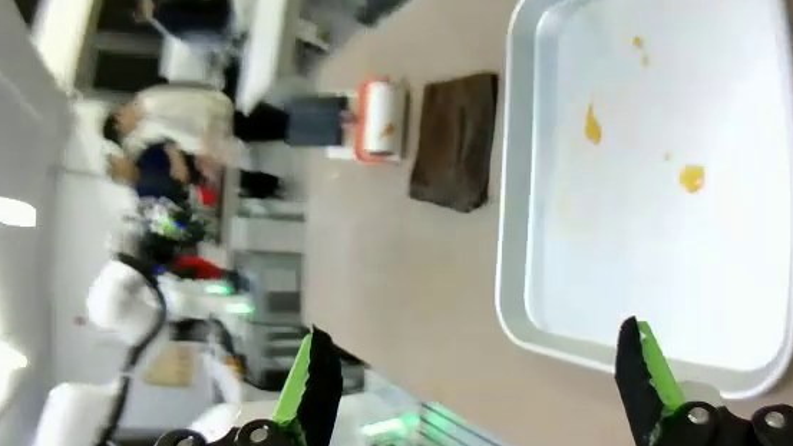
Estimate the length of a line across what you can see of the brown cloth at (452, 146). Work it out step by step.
Physical span ≈ 15.7 cm
Edge pixels: (446, 207), (460, 80)
Span in pixels = √((460 - 446)² + (207 - 80)²) = 128 px
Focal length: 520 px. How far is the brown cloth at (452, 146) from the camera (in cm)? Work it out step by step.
Depth = focal length · physical span / span in pixels = 520 · 15.7 / 128 = 63.8 cm
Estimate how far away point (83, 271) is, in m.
4.186
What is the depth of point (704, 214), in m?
0.351
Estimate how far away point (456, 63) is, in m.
0.669
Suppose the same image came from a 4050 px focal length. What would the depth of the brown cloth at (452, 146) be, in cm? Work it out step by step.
Depth = focal length · physical span / span in pixels = 4050 · 15.7 / 128 = 496.8 cm
